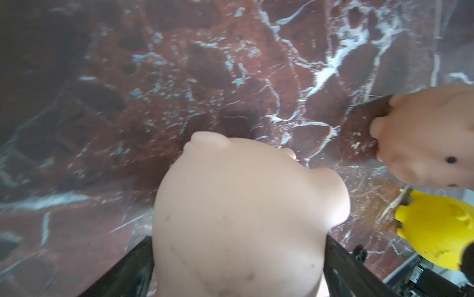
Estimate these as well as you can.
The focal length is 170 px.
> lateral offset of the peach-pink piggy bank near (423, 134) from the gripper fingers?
The horizontal offset in the image from the tool tip to the peach-pink piggy bank near (423, 134) is 0.20 m to the right.
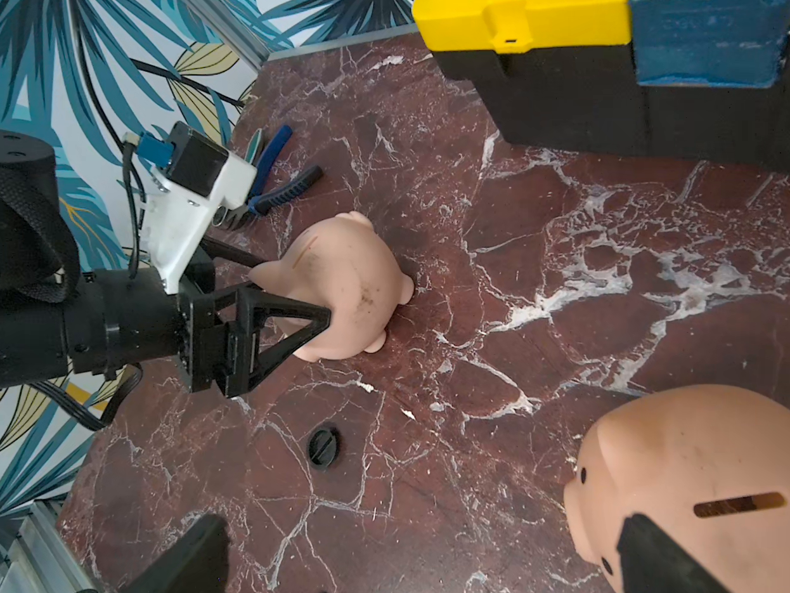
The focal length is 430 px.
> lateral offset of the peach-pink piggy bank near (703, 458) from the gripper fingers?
The horizontal offset in the image from the tool tip to the peach-pink piggy bank near (703, 458) is 0.12 m to the right.
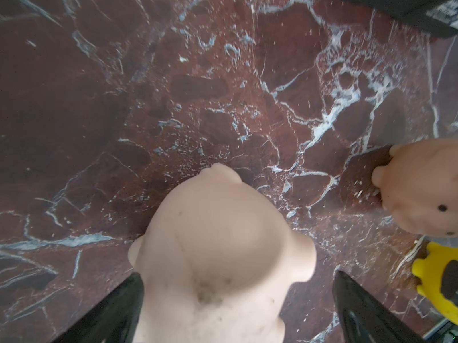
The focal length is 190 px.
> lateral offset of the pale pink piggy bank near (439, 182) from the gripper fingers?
The horizontal offset in the image from the tool tip to the pale pink piggy bank near (439, 182) is 0.22 m to the right.
